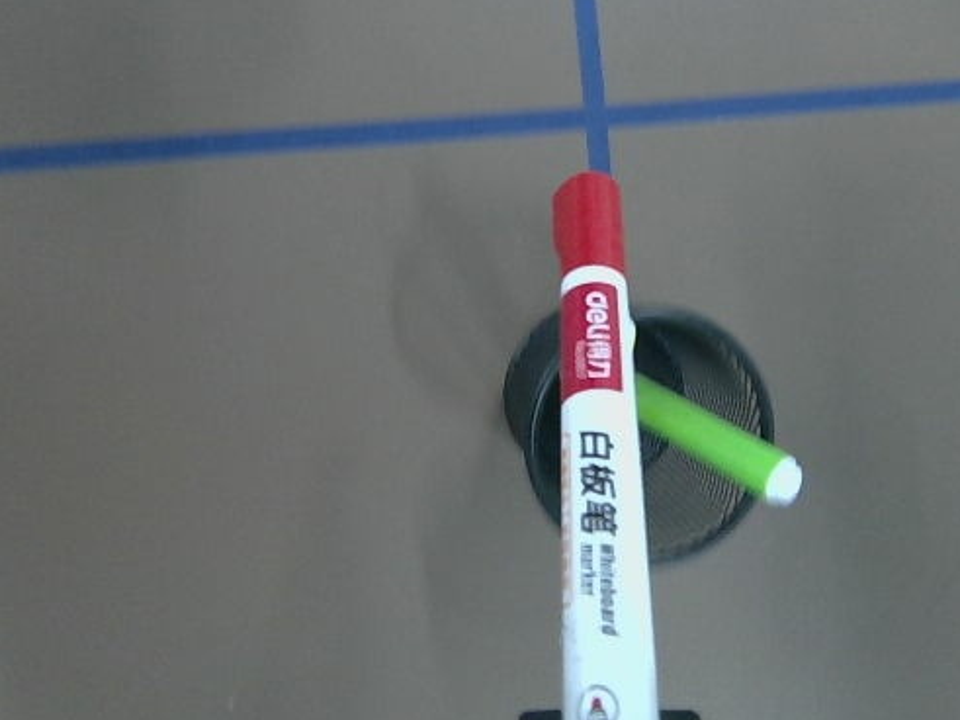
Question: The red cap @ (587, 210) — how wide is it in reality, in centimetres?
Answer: 1.6

